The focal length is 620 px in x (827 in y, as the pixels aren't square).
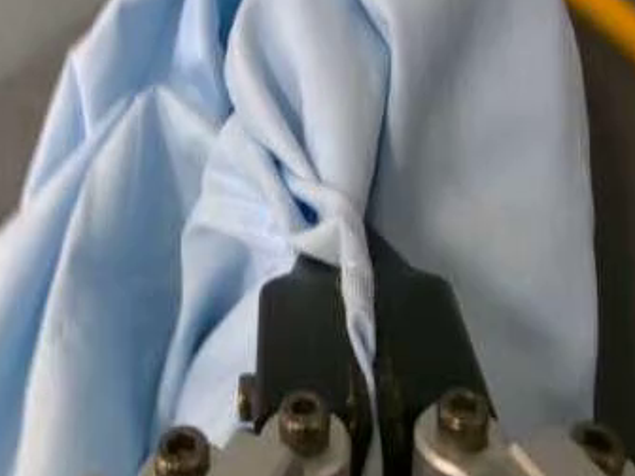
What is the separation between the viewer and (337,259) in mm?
135

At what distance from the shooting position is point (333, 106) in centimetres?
14.4

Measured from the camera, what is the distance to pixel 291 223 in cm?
14.4

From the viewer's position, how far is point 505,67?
16.3cm

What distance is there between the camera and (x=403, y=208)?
154 millimetres

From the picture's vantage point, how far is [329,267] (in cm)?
13.5

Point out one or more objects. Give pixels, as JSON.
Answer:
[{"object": "shirt", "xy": [308, 97]}]
